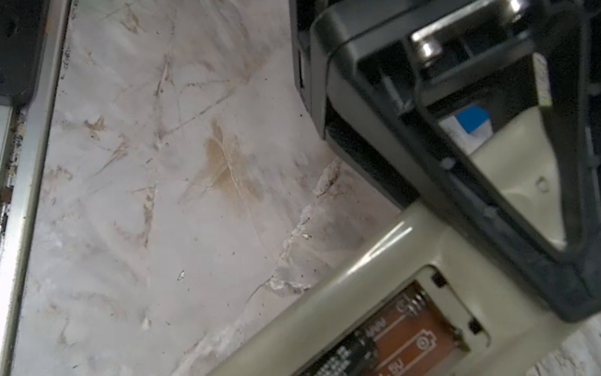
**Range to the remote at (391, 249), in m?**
Approximately 0.125m.

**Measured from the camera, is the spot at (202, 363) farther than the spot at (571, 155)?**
Yep

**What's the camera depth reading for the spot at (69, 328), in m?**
0.228m, roughly.

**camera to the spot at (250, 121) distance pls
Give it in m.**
The spot at (250, 121) sits about 0.316m away.

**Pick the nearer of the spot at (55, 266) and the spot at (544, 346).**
The spot at (544, 346) is nearer the lens.

